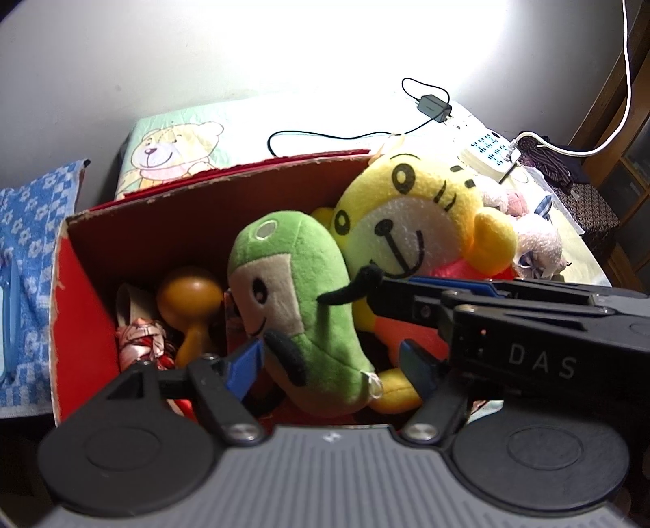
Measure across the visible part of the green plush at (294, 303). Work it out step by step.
Real span ≈ 12.6 cm
Edges: (268, 214), (329, 416)
Apparent span = sqrt((329 - 268)^2 + (416 - 214)^2) = 211 px
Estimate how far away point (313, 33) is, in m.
0.44
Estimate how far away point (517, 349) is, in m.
0.06
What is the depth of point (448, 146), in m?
0.52
